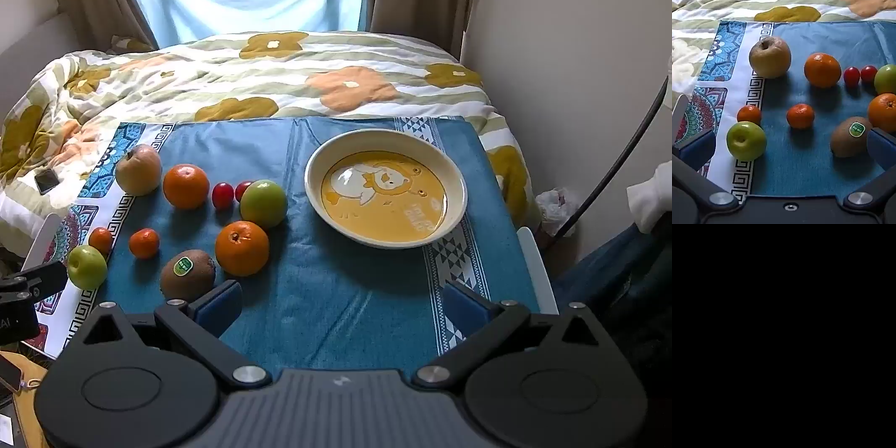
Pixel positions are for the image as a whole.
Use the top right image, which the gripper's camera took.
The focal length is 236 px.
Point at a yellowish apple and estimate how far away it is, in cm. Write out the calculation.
Position in the image: (770, 57)
Edge pixels: (765, 37), (775, 78)
Apparent size = √((775 - 765)² + (78 - 37)²) = 42 px
True size ≈ 7.3 cm
Distance = focal length × true size / apparent size = 236 × 7.3 / 42 = 41.0 cm
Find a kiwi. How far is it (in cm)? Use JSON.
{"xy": [848, 136], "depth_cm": 29.3}
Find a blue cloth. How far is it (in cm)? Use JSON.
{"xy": [826, 171], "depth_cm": 29.7}
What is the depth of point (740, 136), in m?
0.291
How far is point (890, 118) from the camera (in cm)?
30.5
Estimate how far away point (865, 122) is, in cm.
30.7
